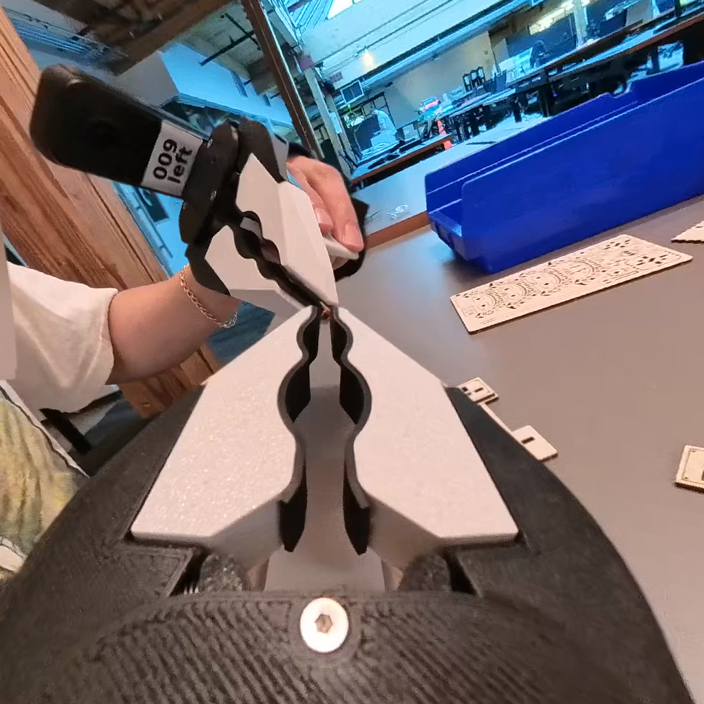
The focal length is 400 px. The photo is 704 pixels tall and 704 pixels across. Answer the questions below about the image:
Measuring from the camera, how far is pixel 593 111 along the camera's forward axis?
55.0 centimetres

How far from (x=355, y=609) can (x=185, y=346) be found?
37.9 centimetres

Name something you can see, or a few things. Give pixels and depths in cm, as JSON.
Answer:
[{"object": "blue bin", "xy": [597, 188], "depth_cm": 39.8}, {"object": "grey table", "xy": [633, 364], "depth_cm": 24.7}, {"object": "laser-cut wooden sheet", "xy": [570, 276], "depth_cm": 36.3}]

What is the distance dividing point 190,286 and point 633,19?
546.4 centimetres

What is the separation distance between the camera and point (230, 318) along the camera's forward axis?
0.366 m

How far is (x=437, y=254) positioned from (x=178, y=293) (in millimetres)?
367

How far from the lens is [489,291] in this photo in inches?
15.76

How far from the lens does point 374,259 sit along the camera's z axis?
0.698 m

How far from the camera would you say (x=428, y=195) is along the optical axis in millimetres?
582

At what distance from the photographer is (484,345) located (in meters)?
0.326

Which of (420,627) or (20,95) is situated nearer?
(420,627)

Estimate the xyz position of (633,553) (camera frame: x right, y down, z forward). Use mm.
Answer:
(105, 75, 161)

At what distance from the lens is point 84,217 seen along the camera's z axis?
2.468 ft

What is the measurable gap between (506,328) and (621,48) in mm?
3930

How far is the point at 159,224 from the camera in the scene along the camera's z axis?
440.5cm

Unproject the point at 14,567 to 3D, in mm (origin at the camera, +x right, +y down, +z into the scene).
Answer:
(-213, 135, 240)

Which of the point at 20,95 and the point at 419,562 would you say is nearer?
the point at 419,562
